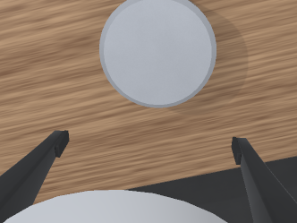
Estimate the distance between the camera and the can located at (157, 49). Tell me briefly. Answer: It's about 24.1 centimetres away.
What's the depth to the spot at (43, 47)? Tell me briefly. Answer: The camera is 28.1 centimetres from the spot at (43, 47).
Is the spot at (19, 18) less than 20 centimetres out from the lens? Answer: no
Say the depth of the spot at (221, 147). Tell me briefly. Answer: Maybe 30.6 centimetres.
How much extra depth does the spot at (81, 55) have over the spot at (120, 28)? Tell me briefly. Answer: The gap is 4.5 centimetres.
